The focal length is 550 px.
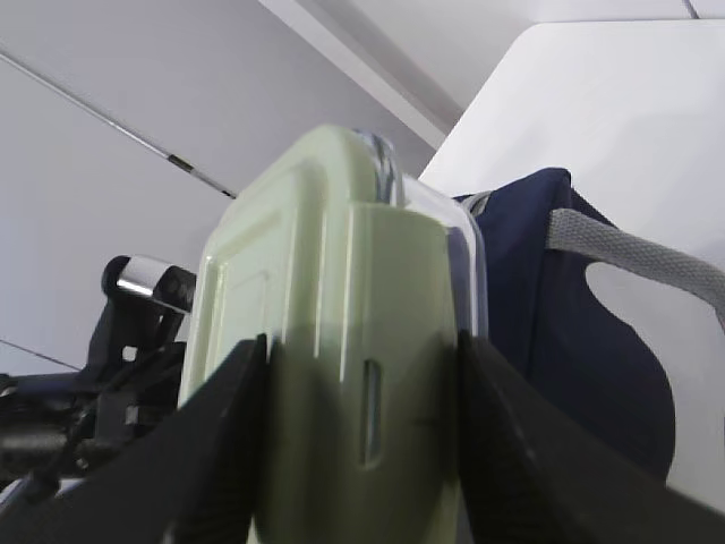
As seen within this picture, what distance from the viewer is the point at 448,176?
697 millimetres

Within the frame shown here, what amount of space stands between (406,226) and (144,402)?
0.206m

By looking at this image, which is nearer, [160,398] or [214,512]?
[214,512]

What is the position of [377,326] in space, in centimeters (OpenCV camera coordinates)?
(0.2, 1.4, 10.1)

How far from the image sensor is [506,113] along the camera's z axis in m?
0.666

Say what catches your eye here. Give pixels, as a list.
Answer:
- bag (566,329)

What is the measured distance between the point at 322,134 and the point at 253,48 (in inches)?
41.57

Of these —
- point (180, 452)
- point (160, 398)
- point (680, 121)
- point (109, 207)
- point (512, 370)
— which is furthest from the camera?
point (109, 207)

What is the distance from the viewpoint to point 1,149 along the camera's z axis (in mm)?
911

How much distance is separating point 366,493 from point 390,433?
1.0 cm

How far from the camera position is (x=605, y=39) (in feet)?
1.969

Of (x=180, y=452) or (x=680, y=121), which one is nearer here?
(x=180, y=452)

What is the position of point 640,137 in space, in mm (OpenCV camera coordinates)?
(246, -101, 501)

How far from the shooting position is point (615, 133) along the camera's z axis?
0.525m

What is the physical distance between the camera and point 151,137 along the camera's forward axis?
3.352ft

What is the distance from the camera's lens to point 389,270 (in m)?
0.105

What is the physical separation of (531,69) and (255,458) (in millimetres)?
664

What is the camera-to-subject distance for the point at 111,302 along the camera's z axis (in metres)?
0.315
